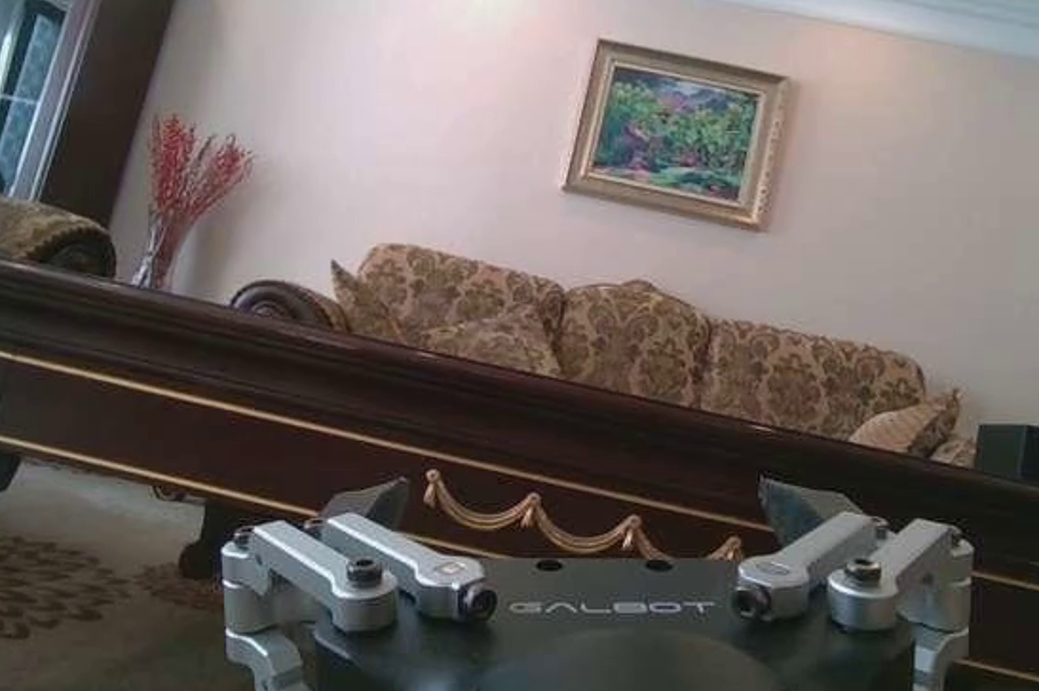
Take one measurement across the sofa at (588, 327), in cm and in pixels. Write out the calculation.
Physical span ≈ 184.9 cm
Endpoints: (332, 271), (957, 409)
Span in pixels = √((957 - 332)² + (409 - 271)²) = 640 px
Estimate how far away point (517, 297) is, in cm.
265.3
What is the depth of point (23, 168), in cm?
265.1
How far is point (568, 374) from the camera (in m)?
2.516
